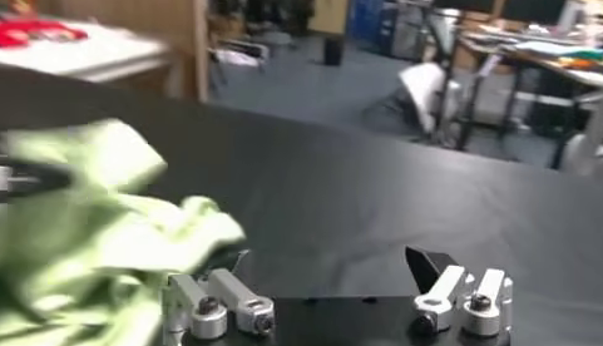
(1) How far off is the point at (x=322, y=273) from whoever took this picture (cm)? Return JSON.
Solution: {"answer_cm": 31.3}
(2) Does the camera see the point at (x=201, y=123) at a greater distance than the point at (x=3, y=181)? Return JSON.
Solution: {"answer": true}
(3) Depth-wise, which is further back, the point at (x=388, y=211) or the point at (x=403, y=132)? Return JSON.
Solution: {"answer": "point at (x=403, y=132)"}
